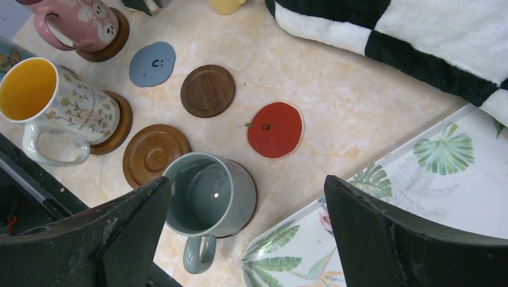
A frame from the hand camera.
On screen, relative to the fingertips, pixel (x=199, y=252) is lower.
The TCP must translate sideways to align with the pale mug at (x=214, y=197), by 5 cm left.
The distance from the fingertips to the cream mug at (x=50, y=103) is 29 cm.
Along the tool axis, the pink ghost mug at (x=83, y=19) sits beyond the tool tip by 32 cm.
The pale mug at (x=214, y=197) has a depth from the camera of 36 cm.
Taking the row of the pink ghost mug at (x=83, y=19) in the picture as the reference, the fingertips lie below it.
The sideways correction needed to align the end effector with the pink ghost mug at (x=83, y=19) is 26 cm left.
